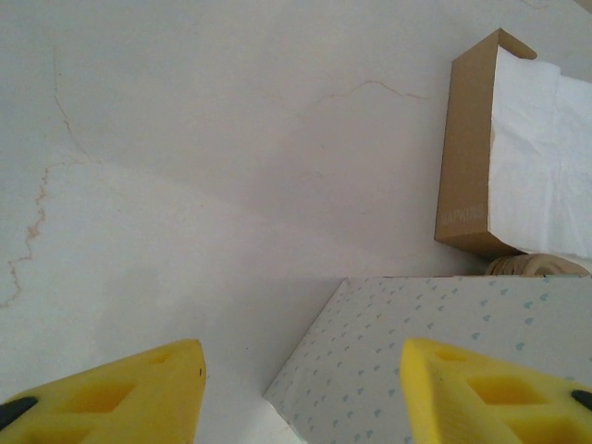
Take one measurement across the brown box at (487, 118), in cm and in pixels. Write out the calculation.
Actual size ≈ 21.1 cm
Opposite edges: (475, 252), (496, 30)
Size in pixels = √((496 - 475)² + (252 - 30)²) = 223 px
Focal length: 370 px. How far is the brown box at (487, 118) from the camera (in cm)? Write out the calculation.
Distance from the camera = focal length · actual size / size in pixels = 370 · 21.1 / 223 = 35.0 cm
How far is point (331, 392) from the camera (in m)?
0.20
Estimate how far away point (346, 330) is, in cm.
23.3
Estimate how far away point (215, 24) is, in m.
0.29
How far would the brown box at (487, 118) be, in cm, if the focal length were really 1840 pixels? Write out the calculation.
Distance from the camera = focal length · actual size / size in pixels = 1840 · 21.1 / 223 = 174.1 cm
